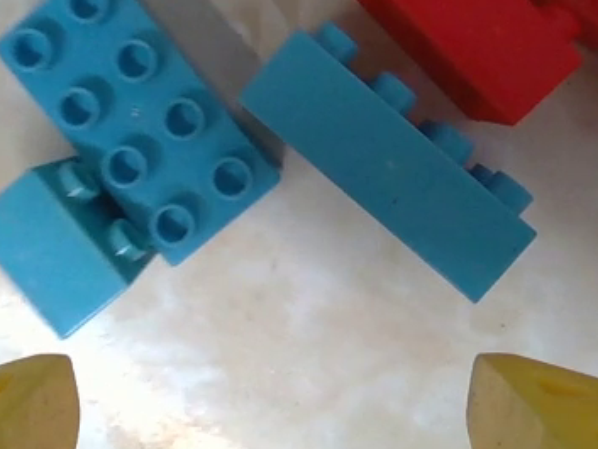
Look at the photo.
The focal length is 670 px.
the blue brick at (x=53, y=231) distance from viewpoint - 14 cm
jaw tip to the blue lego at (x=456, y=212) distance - 6 cm
